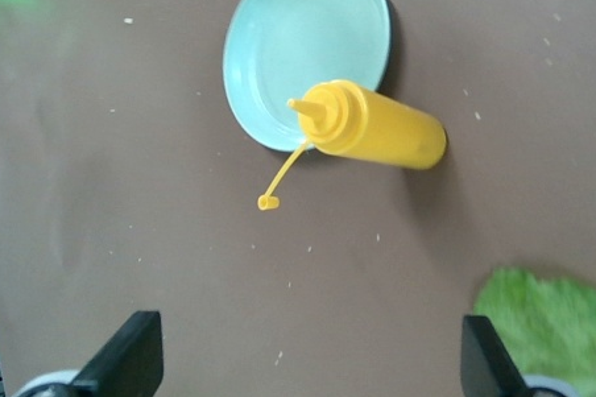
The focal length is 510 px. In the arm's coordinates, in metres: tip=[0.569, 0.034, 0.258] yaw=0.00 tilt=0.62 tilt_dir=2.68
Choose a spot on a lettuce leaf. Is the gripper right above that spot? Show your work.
Lettuce leaf: at (562, 329)
Where the gripper would land: (520, 260)
Error right in the picture ≈ 0.028 m
Error up in the picture ≈ -0.045 m
Picture right, in the arm's axes = (cos(yaw), sin(yaw)) = (cos(0.00), sin(0.00)) = (1.000, 0.000)
Picture up, in the arm's axes = (-sin(yaw), cos(yaw)) = (0.000, 1.000)
Move = error right × picture right + error up × picture up = 0.028 × (1.000, 0.000) + (-0.045) × (0.000, 1.000) = (0.028, -0.045) m
Goal = tip + move = (0.569, 0.034) + (0.028, -0.045) = (0.597, -0.011) m
Distance to move = √(0.028² + (-0.045)²) = 0.053 m
Lined up (within 0.02 m)? 0.053 ≥ 0.02, so no
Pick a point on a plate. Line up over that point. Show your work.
Plate: at (310, 25)
Where the gripper would land: (520, 260)
Error right in the picture ≈ -0.192 m
Error up in the picture ≈ 0.224 m
Picture right, in the arm's axes = (cos(yaw), sin(yaw)) = (cos(0.00), sin(0.00)) = (1.000, 0.000)
Picture up, in the arm's axes = (-sin(yaw), cos(yaw)) = (0.000, 1.000)
Move = error right × picture right + error up × picture up = -0.192 × (1.000, 0.000) + 0.224 × (0.000, 1.000) = (-0.192, 0.224) m
Goal = tip + move = (0.569, 0.034) + (-0.192, 0.224) = (0.377, 0.258) m
Distance to move = √((-0.192)² + 0.224²) = 0.295 m
Lined up already (within 0.02 m)? 0.295 ≥ 0.02, so no
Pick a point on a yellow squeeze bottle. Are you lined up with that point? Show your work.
Yellow squeeze bottle: at (348, 119)
Where the gripper would land: (520, 260)
Error right in the picture ≈ -0.058 m
Error up in the picture ≈ 0.092 m
Picture right, in the arm's axes = (cos(yaw), sin(yaw)) = (cos(0.00), sin(0.00)) = (1.000, 0.000)
Picture up, in the arm's axes = (-sin(yaw), cos(yaw)) = (0.000, 1.000)
Move = error right × picture right + error up × picture up = -0.058 × (1.000, 0.000) + 0.092 × (0.000, 1.000) = (-0.058, 0.092) m
Goal = tip + move = (0.569, 0.034) + (-0.058, 0.092) = (0.511, 0.126) m
Distance to move = √((-0.058)² + 0.092²) = 0.109 m
Lined up (within 0.02 m)? 0.109 ≥ 0.02, so no
